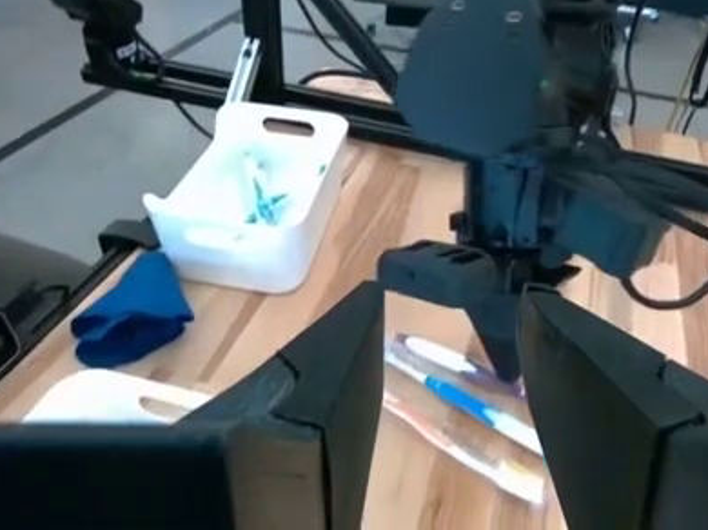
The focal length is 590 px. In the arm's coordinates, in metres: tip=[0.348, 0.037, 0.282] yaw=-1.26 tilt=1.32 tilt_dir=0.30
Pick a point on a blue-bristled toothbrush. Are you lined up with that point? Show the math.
Blue-bristled toothbrush: at (456, 396)
Spot straight below the gripper: below the picture
Gap right in the picture ≈ 0.053 m
Gap up in the picture ≈ 0.199 m
Picture right, in the arm's axes = (cos(yaw), sin(yaw)) = (cos(-1.26), sin(-1.26)) = (0.306, -0.952)
Picture up, in the arm's axes = (-sin(yaw), cos(yaw)) = (0.952, 0.306)
Move = gap right × picture right + gap up × picture up = 0.053 × (0.306, -0.952) + 0.199 × (0.952, 0.306) = (0.206, 0.010) m
Target = tip + move = (0.348, 0.037) + (0.206, 0.010) = (0.554, 0.047) m
Length of the move = √(0.206² + 0.010²) = 0.206 m
Lined up (within 0.02 m)? 0.206 ≥ 0.02, so no
